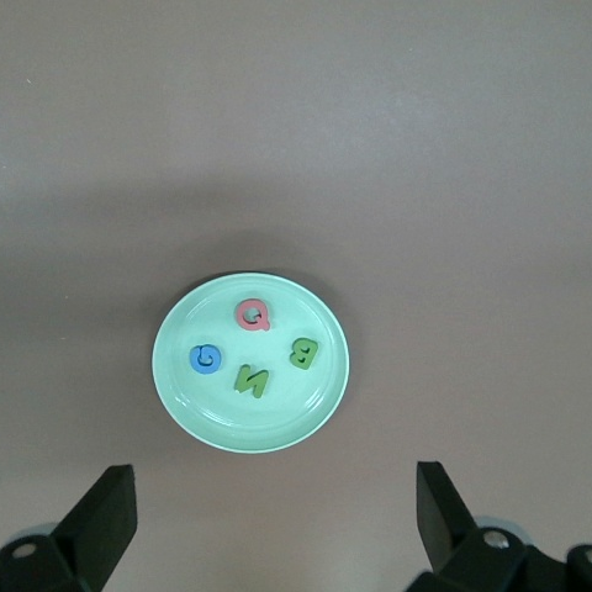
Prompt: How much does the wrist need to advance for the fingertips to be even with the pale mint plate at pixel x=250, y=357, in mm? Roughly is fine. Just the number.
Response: 340

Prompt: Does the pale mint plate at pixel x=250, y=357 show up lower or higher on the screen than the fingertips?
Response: higher

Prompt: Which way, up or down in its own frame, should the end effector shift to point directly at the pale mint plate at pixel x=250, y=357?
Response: down

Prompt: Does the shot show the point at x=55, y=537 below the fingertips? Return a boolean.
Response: true

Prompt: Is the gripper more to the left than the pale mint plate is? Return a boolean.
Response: false

